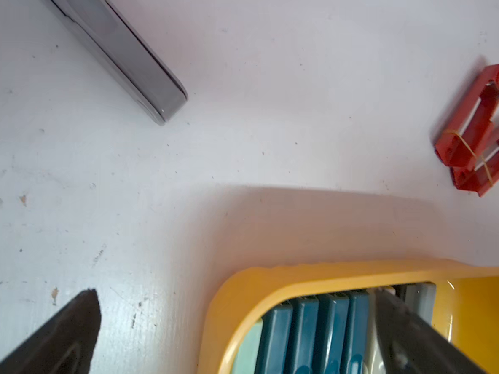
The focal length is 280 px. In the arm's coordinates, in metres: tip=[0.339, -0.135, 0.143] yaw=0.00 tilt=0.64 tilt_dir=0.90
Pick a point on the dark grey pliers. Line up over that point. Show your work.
Dark grey pliers: pixel (88, 13)
Going straight down, the gripper lands at: (160, 224)
Gap right in the image: about -0.047 m
Gap up in the image: about 0.124 m
Image right, in the arm's axes = (cos(yaw), sin(yaw)) = (cos(0.00), sin(0.00)) = (1.000, 0.000)
Image up, in the arm's axes = (-sin(yaw), cos(yaw)) = (0.000, 1.000)
Move = gap right * image right + gap up * image up = -0.047 * (1.000, 0.000) + 0.124 * (0.000, 1.000) = (-0.047, 0.124) m
Goal = tip + move = (0.339, -0.135) + (-0.047, 0.124) = (0.292, -0.011) m
Distance to move = sqrt((-0.047)^2 + 0.124^2) = 0.133 m
Lined up to begin with (within 0.02 m)? 0.133 >= 0.02, so no
